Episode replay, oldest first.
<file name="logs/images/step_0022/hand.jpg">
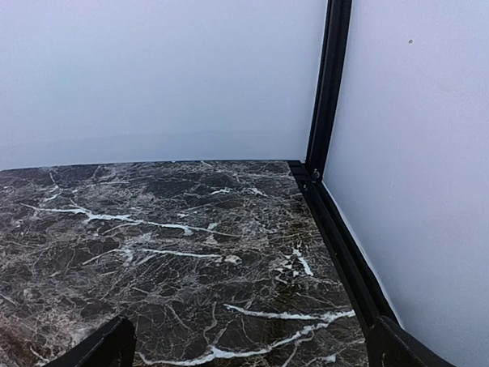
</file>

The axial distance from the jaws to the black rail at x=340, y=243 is 20.5 centimetres.
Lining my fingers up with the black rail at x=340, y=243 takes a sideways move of 10.7 centimetres to the right.
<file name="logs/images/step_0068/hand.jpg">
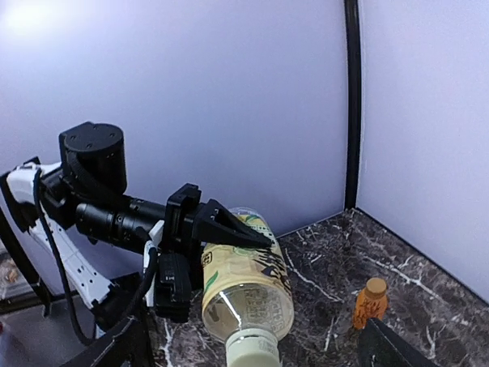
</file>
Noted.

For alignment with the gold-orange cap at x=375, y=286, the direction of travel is right.
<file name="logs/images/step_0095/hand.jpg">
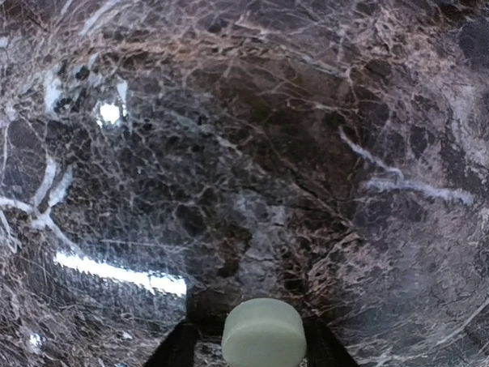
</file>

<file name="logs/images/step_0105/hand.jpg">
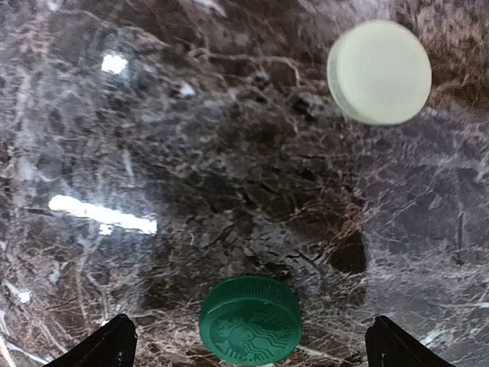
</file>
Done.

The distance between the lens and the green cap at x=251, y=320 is 9.1 centimetres.
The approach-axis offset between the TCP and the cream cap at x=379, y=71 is 1.6 centimetres.
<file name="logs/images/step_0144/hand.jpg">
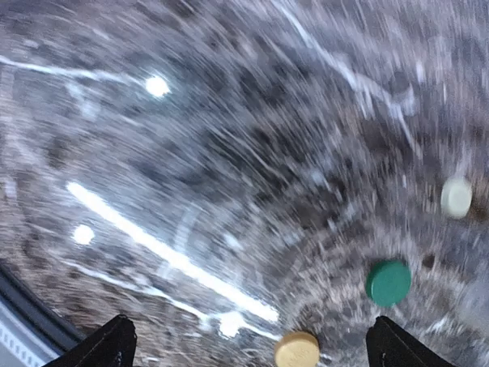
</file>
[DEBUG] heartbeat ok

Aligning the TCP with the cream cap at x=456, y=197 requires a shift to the right.
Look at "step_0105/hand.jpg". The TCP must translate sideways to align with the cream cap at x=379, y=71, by 3.7 centimetres to the right.
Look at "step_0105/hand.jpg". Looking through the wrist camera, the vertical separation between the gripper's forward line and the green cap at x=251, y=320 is 0.8 centimetres up.
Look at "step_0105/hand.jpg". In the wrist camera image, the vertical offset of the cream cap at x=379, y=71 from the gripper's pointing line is 9.0 centimetres up.
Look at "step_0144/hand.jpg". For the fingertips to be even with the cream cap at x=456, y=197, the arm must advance 11.5 centimetres.
